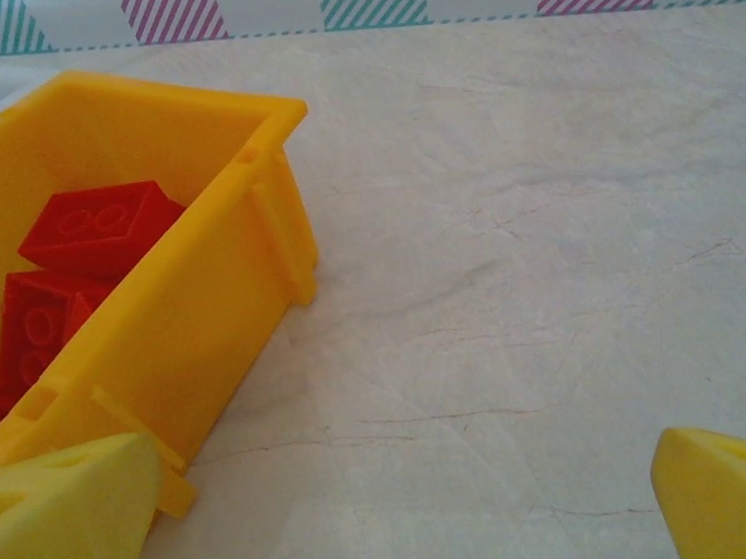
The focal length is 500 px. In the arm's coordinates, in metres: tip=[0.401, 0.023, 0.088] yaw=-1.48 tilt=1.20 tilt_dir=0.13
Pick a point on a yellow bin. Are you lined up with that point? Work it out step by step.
Yellow bin: pixel (157, 362)
Spot straight below the gripper: (427, 556)
Gap right in the picture ≈ -0.072 m
Gap up in the picture ≈ 0.037 m
Picture right, in the arm's axes = (cos(yaw), sin(yaw)) = (cos(-1.48), sin(-1.48)) = (0.091, -0.996)
Picture up, in the arm's axes = (-sin(yaw), cos(yaw)) = (0.996, 0.091)
Move = gap right · picture right + gap up · picture up = -0.072 · (0.091, -0.996) + 0.037 · (0.996, 0.091) = (0.030, 0.075) m
Target = tip + move = (0.401, 0.023) + (0.030, 0.075) = (0.431, 0.098) m
Length of the move = √(0.030² + 0.075²) = 0.081 m
Lined up (within 0.02 m)? 0.081 ≥ 0.02, so no
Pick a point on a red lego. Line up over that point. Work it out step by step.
Red lego: pixel (92, 231)
Spot straight below the gripper: (427, 556)
Gap right in the picture ≈ -0.124 m
Gap up in the picture ≈ 0.103 m
Picture right, in the arm's axes = (cos(yaw), sin(yaw)) = (cos(-1.48), sin(-1.48)) = (0.091, -0.996)
Picture up, in the arm's axes = (-sin(yaw), cos(yaw)) = (0.996, 0.091)
Move = gap right · picture right + gap up · picture up = -0.124 · (0.091, -0.996) + 0.103 · (0.996, 0.091) = (0.091, 0.133) m
Target = tip + move = (0.401, 0.023) + (0.091, 0.133) = (0.492, 0.156) m
Length of the move = √(0.091² + 0.133²) = 0.161 m
Lined up already (within 0.02 m)? 0.161 ≥ 0.02, so no
